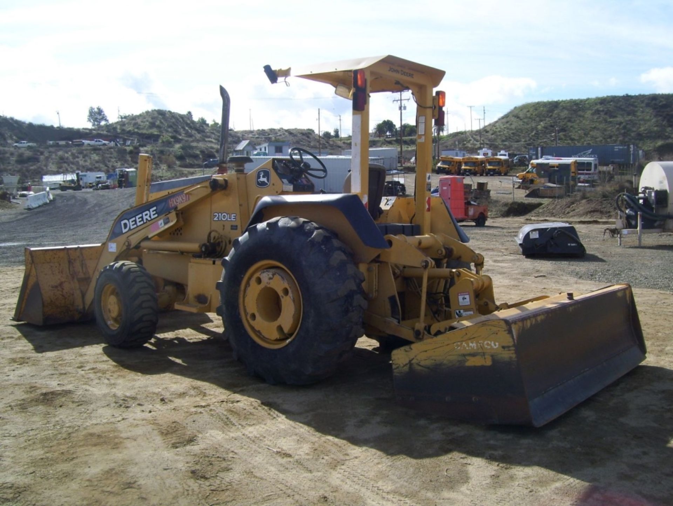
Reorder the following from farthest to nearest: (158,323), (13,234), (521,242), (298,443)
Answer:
(13,234) → (521,242) → (158,323) → (298,443)

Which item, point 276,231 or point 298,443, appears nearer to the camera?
point 298,443

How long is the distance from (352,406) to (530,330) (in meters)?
1.44

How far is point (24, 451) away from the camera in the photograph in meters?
4.00

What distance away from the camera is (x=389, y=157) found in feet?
126

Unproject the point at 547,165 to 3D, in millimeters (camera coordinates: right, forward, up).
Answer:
(17075, 50594, 7043)

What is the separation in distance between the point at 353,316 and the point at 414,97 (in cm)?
255

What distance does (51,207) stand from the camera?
1391 inches

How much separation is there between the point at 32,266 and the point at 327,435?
5.33 metres

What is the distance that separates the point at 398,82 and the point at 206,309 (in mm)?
3003

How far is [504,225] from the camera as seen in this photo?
1014 inches

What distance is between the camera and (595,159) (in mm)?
54438

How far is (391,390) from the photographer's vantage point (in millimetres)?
5164

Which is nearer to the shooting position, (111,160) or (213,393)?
(213,393)

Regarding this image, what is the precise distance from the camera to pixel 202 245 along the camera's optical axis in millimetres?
6859

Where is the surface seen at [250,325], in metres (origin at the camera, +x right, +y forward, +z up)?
(-0.73, 5.34, -0.62)

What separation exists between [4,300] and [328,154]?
5361 centimetres

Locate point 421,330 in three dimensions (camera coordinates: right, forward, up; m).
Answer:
(0.67, 4.93, -0.61)

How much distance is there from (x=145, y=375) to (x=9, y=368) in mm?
1400

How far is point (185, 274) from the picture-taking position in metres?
7.30

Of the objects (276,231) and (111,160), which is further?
(111,160)

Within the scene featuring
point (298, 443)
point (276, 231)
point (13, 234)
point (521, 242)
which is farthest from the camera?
point (13, 234)

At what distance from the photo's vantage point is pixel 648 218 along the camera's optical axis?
17.4 meters
